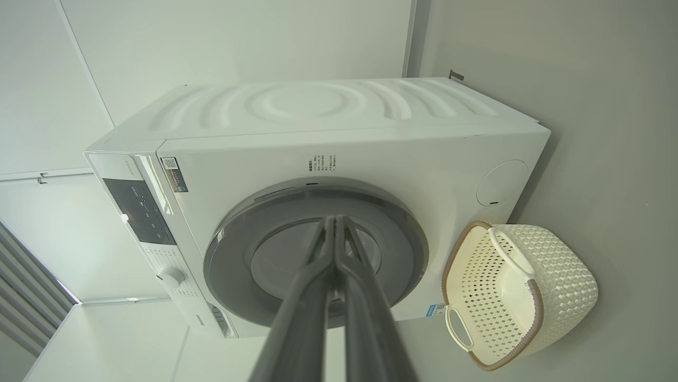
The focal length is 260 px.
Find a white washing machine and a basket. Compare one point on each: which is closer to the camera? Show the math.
White washing machine: pixel (236, 161), depth ~ 41.2 cm
Basket: pixel (519, 298), depth ~ 59.5 cm
Comparison: 41.2 < 59.5
Answer: white washing machine
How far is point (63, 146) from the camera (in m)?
0.96
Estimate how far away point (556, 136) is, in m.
0.48
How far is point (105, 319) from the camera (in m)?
1.35
